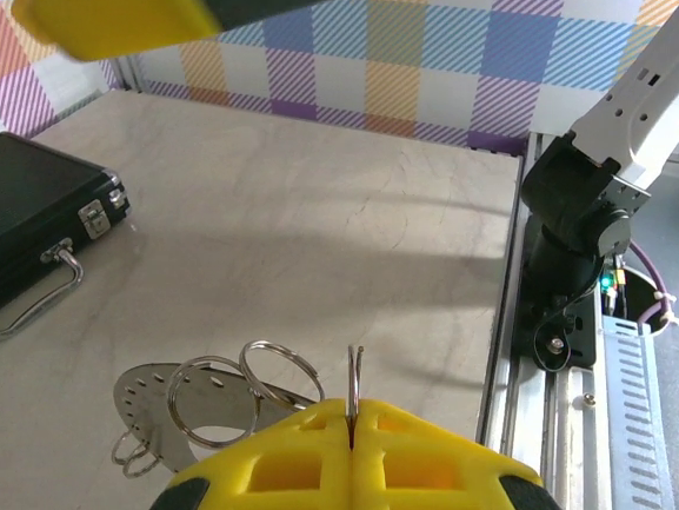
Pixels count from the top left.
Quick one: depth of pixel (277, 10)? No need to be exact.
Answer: 110 mm
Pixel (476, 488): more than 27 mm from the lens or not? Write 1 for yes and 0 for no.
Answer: 1
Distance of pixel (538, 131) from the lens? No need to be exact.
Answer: 692 mm
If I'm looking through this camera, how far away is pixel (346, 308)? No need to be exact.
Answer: 453 mm
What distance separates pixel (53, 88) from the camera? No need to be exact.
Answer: 759 mm
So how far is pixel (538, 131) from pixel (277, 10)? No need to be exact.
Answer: 675 mm
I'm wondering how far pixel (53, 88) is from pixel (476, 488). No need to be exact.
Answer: 905 mm
